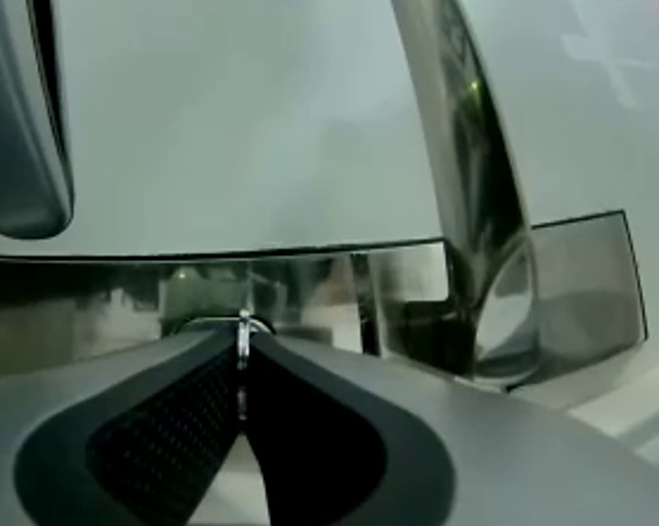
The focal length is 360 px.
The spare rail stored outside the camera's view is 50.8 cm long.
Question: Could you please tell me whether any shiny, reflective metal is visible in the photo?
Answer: Yes, there is.

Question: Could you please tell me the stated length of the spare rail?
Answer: 50.8 cm

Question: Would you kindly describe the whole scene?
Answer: Two gripper fingers with dark pads reach in from the bottom of the view. Beyond them are a reflective horizontal metal band and a tall, curved piece of polished metal, set against a smooth, pale surface. A dark grey rounded shape is partly visible at the top left.

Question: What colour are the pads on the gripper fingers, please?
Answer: The pads are black and dark grey.

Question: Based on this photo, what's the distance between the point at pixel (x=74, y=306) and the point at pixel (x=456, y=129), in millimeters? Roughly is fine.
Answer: 152

